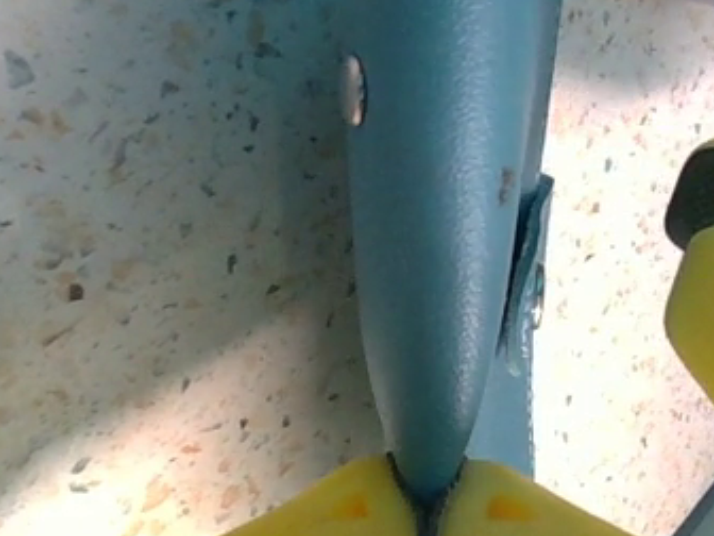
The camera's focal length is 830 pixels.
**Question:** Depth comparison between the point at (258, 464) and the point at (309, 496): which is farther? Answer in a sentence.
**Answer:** It's the point at (258, 464).

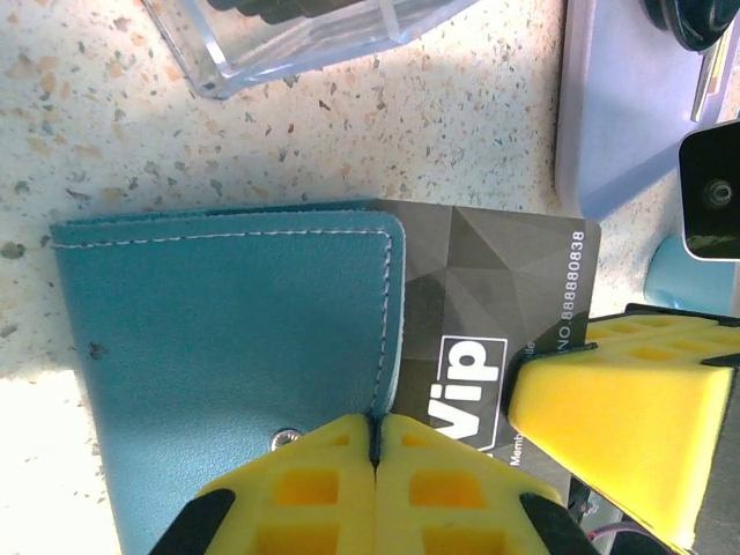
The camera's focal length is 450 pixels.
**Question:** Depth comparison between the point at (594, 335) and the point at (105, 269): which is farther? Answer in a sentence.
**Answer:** It's the point at (594, 335).

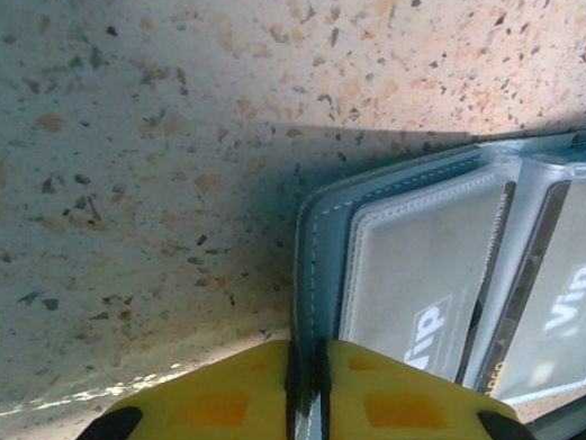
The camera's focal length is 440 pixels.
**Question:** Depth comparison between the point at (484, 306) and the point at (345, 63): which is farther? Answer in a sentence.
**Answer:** It's the point at (484, 306).

